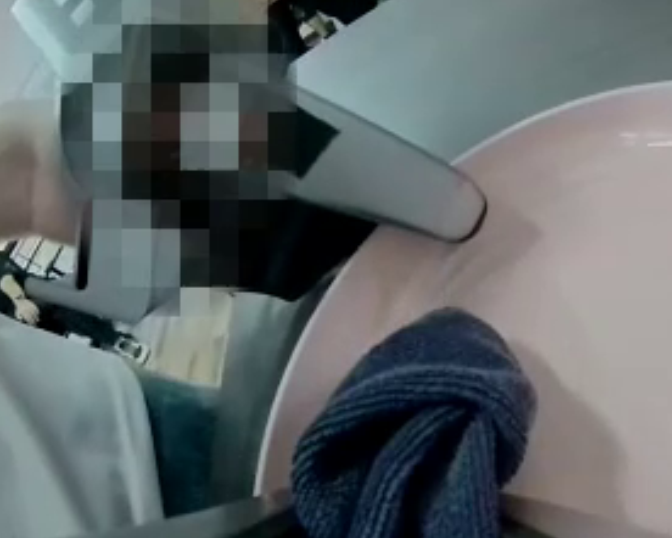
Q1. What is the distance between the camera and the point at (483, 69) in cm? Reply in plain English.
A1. It's about 23.0 centimetres away.

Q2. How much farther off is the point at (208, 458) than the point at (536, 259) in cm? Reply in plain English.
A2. Something like 6.3 centimetres.

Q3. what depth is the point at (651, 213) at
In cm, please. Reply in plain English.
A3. It's 10.5 centimetres away.

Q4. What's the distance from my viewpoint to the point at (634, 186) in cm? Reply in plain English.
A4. Close to 11.2 centimetres.

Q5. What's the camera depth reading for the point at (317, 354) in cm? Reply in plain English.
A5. It's roughly 13.8 centimetres from the lens.

